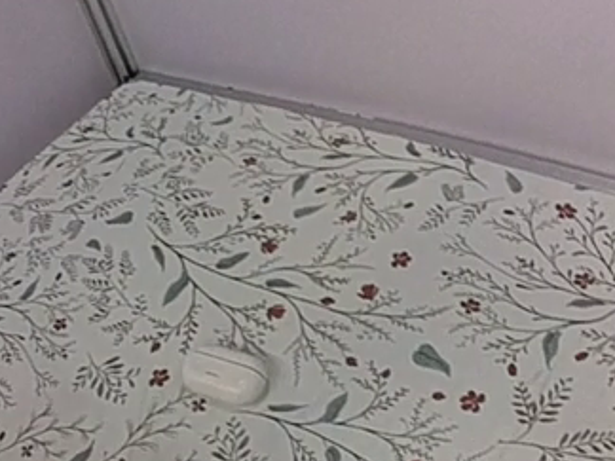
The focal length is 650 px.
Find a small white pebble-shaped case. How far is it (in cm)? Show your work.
Pixel: (224, 376)
Edge pixels: (219, 400), (232, 349)
Apparent size = sqrt((232 - 219)^2 + (400 - 349)^2) = 53 px
Physical size ≈ 3.8 cm
Depth = focal length * physical size / apparent size = 650 * 3.8 / 53 = 46.6 cm
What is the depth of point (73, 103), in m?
0.863
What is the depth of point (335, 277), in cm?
51.8
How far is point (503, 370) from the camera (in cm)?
42.0
